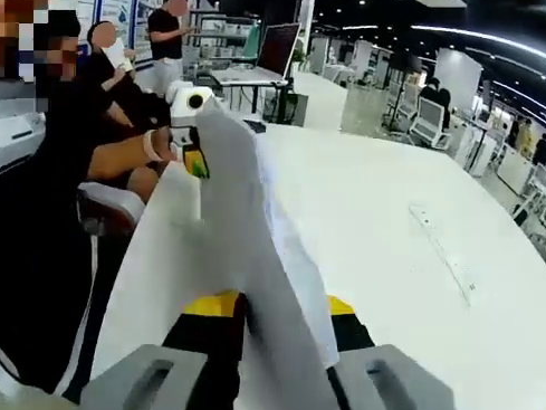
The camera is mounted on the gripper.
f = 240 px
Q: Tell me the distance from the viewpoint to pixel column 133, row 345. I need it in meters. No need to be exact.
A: 0.24 meters
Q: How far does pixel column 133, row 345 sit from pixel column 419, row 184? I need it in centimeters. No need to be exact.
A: 61 centimeters
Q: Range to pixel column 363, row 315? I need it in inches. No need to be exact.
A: 12 inches
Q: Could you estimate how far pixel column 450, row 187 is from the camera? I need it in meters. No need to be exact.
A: 0.46 meters
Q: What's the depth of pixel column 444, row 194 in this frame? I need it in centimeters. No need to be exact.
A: 44 centimeters
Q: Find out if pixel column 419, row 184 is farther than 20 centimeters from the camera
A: yes
